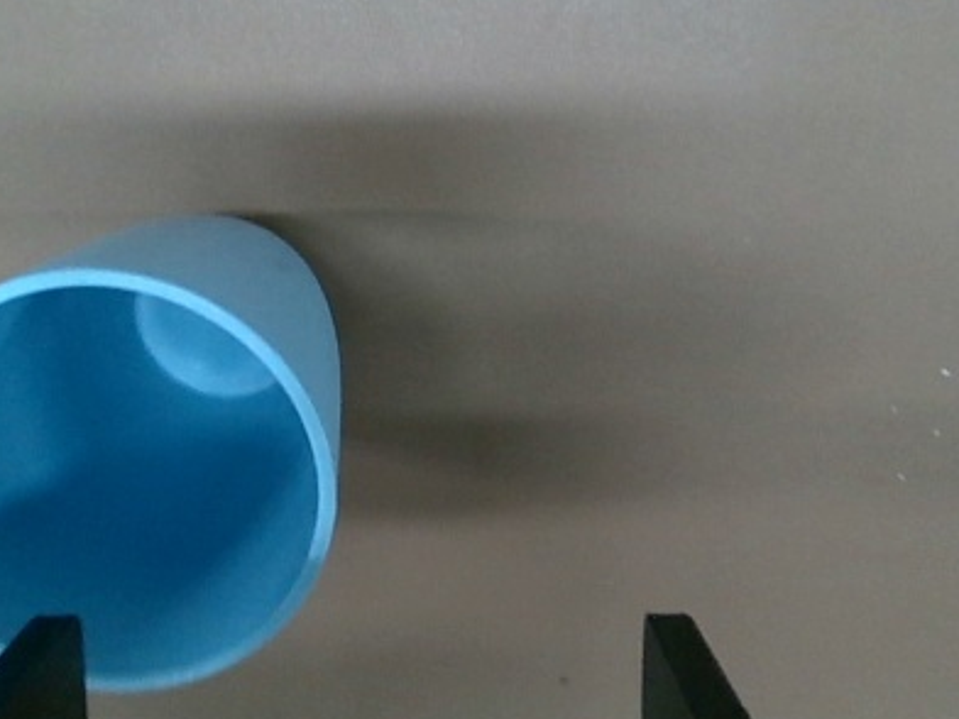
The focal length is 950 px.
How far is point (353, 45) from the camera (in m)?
0.24
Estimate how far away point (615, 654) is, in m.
0.29
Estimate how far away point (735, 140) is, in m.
0.25
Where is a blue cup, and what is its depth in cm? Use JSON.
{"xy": [106, 436], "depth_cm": 24.1}
